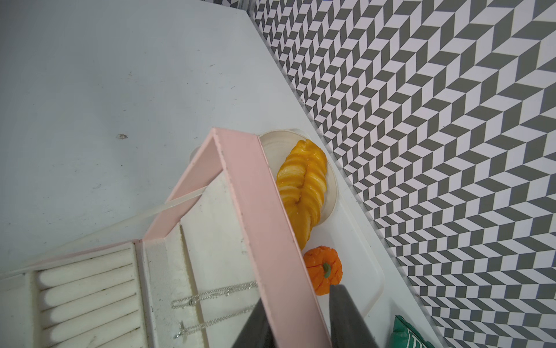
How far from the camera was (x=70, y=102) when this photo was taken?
0.269m

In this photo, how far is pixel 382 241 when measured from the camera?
498 mm

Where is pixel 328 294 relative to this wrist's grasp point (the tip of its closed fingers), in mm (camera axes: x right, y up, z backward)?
(64, -137, -253)

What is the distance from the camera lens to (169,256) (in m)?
0.207

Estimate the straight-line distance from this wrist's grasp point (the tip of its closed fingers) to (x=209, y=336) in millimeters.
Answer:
128

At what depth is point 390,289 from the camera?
1.424 feet

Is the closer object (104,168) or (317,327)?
(317,327)

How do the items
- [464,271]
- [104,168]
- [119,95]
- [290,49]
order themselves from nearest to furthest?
1. [104,168]
2. [119,95]
3. [464,271]
4. [290,49]

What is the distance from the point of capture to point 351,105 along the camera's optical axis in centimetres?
43.6

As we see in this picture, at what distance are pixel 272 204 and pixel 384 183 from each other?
41.5cm

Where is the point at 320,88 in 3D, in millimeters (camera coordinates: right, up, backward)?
(76, 215, -481)

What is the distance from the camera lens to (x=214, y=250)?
0.153m

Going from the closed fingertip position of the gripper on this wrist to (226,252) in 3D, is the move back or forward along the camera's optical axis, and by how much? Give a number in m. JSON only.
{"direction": "forward", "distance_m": 0.047}

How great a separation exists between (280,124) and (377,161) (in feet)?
0.775

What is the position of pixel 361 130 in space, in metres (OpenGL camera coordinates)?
(0.162, 0.107, -0.440)

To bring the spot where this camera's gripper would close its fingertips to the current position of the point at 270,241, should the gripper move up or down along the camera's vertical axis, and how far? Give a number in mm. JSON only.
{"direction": "up", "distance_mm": 26}

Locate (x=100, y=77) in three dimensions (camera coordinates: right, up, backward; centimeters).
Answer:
(-29.6, 15.1, -30.2)

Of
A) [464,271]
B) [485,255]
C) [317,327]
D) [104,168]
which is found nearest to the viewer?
[317,327]

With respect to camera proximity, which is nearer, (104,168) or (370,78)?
(104,168)

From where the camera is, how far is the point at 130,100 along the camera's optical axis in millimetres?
311

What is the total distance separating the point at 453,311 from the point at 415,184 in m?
0.293

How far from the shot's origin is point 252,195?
88 millimetres

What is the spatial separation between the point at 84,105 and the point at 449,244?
663mm

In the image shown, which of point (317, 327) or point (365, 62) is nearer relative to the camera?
point (317, 327)

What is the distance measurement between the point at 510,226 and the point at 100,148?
0.621 m

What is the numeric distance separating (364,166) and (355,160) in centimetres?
2.6

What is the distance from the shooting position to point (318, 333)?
0.258 feet
